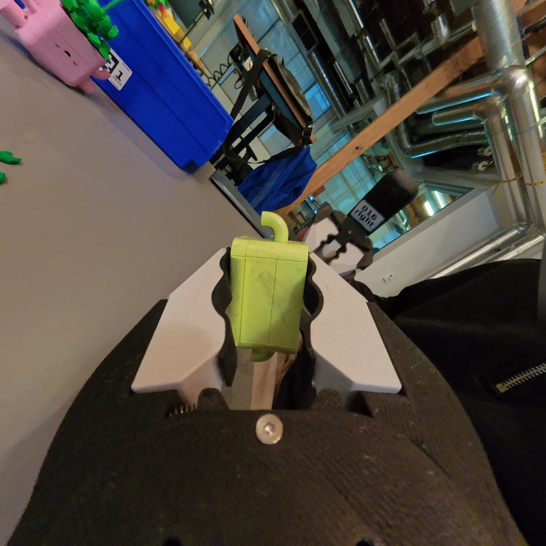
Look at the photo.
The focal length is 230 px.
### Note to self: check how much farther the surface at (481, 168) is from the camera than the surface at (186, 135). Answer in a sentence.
The camera's distance to the surface at (481, 168) is greater than its distance to the surface at (186, 135) by 235.9 cm.

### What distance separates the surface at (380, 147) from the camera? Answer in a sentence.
The photo places the surface at (380, 147) at a depth of 476.6 cm.

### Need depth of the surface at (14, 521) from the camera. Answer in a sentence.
The surface at (14, 521) sits 7.0 cm from the camera.

